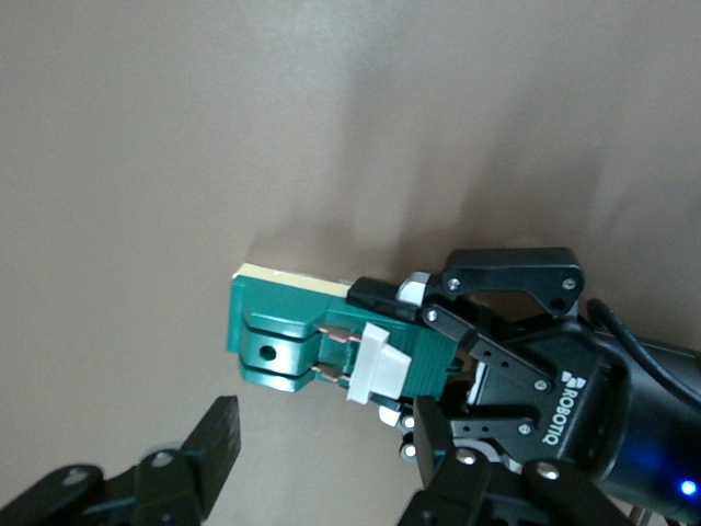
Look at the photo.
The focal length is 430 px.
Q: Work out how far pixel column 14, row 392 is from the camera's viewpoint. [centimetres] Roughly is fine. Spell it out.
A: Twenty-nine centimetres
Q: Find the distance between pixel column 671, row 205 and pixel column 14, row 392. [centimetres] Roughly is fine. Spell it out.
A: Forty-one centimetres
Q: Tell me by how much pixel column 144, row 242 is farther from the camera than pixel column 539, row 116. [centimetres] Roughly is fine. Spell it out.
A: Four centimetres
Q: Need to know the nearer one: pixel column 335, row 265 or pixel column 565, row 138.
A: Pixel column 565, row 138
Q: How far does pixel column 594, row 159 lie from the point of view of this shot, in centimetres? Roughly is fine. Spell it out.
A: Twenty centimetres
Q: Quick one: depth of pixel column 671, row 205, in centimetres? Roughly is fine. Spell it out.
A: Twenty centimetres
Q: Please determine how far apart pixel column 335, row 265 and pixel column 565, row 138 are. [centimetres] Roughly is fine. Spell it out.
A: Thirteen centimetres
